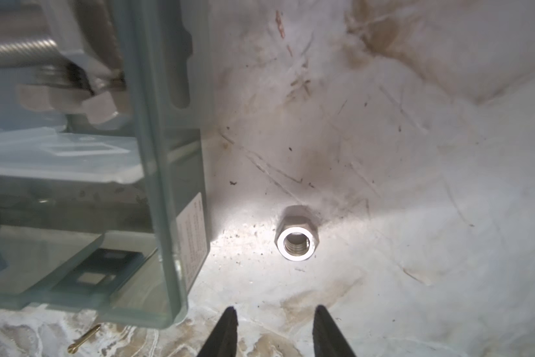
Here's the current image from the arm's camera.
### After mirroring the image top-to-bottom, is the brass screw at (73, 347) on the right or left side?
left

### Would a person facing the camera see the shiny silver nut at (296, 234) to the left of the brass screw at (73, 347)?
yes

